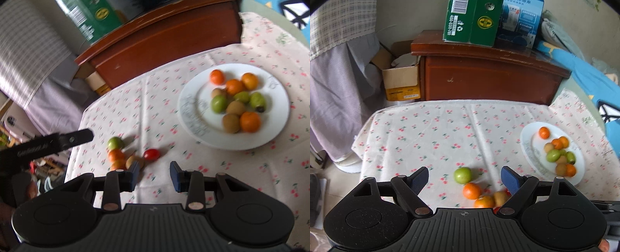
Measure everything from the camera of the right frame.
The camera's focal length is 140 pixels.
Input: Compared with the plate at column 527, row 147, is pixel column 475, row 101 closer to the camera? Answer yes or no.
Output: No
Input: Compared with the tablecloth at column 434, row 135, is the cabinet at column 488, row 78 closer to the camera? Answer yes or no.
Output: No
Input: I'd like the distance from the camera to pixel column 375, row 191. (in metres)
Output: 0.070
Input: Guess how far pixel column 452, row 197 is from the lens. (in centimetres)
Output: 21.9
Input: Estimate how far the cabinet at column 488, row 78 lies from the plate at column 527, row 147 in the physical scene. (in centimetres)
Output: 20.3
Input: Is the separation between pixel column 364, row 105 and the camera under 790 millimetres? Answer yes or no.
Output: Yes
